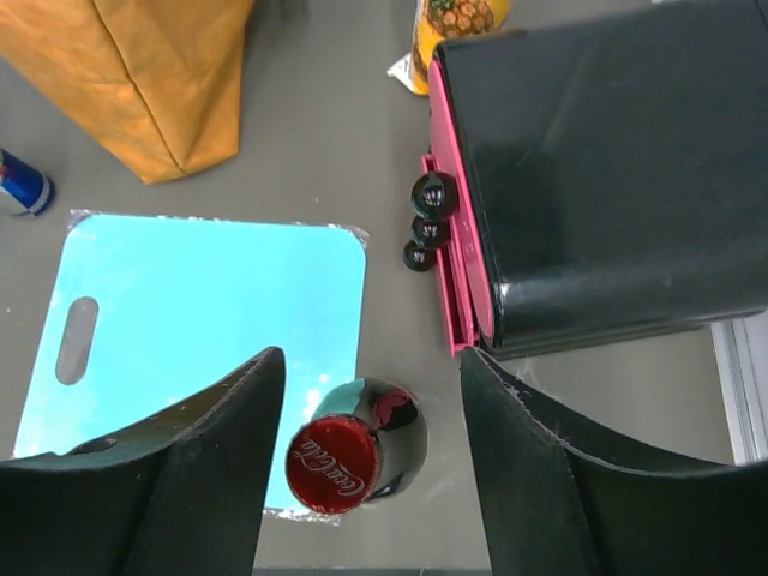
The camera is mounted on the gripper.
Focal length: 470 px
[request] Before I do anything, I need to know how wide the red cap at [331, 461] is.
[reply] around 2.7 cm
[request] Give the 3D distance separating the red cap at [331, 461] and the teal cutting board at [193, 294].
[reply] around 35.5 cm
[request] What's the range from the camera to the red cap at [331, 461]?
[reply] around 13.4 cm
